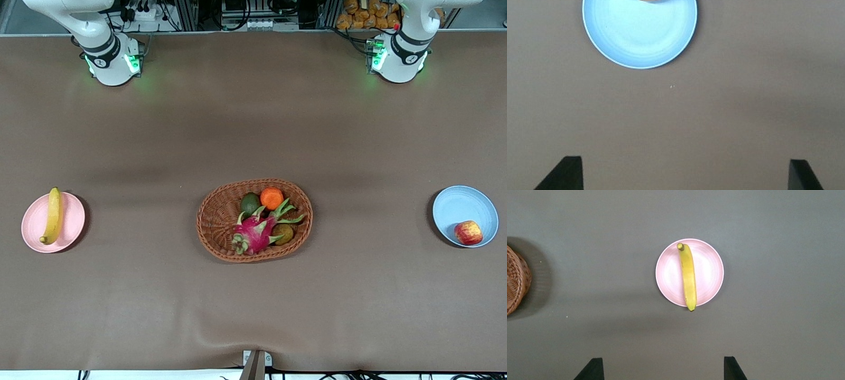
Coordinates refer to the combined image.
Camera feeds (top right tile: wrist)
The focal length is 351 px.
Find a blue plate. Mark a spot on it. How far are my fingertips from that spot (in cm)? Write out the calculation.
Where the fingertips would meet: at (686, 180), depth ~ 16.4 cm
Blue plate: at (629, 30), depth ~ 62.5 cm
Ahead = object depth - fingertip depth = 62.5 - 16.4 = 46.1 cm
Right of the fingertips ~ -13.1 cm
Down from the fingertips ~ -9.2 cm
Straight-line distance = sqrt(ahead**2 + right**2 + down**2) = sqrt(46.1**2 + (-13.1)**2 + (-9.2)**2) = 48.8 cm
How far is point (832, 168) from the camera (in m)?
0.657
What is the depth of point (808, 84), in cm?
63.5
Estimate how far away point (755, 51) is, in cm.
63.0
